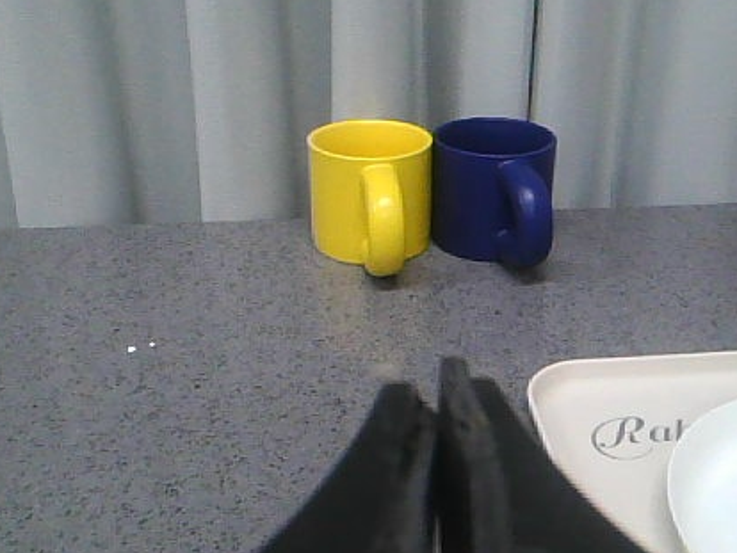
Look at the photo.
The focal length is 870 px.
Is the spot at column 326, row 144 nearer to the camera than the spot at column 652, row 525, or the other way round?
The spot at column 652, row 525.
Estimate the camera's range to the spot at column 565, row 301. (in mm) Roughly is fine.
About 562 millimetres.
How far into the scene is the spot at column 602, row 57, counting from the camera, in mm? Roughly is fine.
About 647 millimetres.
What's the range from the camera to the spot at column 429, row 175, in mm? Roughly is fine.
About 608 millimetres.
